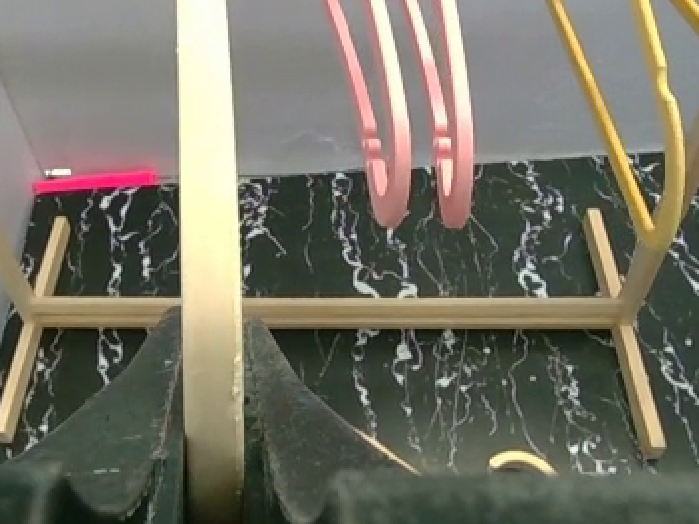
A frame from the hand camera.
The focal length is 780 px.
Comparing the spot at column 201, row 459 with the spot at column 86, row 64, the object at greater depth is the spot at column 86, row 64.
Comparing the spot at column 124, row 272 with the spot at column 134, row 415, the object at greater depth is the spot at column 124, row 272.
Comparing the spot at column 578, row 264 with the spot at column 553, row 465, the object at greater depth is the spot at column 578, row 264.
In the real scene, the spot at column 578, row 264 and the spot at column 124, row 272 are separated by 0.489m, point to point.
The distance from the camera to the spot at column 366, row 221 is 0.896m.
